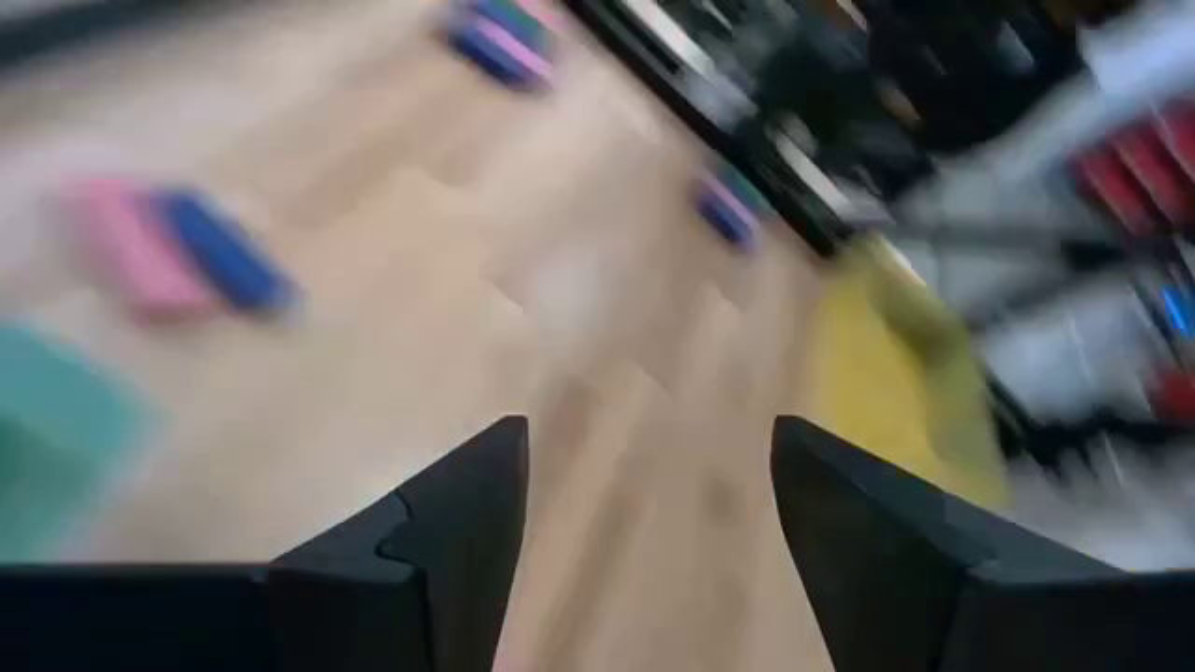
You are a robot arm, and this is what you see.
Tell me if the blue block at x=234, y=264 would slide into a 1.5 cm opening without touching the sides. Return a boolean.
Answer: False
